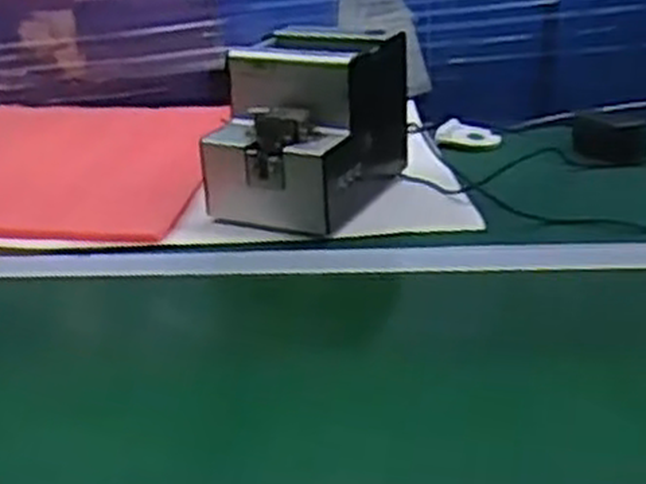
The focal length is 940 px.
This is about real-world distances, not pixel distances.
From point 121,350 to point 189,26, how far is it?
0.428 meters

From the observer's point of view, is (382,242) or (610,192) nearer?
(382,242)

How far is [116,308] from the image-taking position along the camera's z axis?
47.89 inches

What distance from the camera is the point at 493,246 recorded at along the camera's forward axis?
804 mm

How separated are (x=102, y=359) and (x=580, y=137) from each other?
65.9 cm

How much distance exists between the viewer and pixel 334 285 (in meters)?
1.241

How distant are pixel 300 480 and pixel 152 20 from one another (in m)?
0.631

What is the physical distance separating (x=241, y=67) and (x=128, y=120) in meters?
0.338

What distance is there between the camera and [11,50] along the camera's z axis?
1173 millimetres

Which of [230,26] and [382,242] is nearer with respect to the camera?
[382,242]

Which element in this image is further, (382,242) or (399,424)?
(399,424)

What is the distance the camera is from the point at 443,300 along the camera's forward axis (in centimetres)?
122.8

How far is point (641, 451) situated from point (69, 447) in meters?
0.717

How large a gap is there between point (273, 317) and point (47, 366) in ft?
0.982

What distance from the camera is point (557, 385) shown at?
3.846 ft

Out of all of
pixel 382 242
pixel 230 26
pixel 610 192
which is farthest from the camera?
pixel 230 26

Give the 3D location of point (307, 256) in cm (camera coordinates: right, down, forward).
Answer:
(-1.3, 1.2, 78.4)

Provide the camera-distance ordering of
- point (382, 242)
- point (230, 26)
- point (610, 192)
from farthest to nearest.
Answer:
point (230, 26), point (610, 192), point (382, 242)

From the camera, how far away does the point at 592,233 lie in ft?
2.720

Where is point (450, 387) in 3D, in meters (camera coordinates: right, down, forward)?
(0.166, 0.190, 1.226)

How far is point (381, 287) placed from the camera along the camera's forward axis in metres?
1.246

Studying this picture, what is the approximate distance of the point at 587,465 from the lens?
1.150 meters

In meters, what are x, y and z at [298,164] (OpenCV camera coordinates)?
(-0.021, -0.066, 0.800)
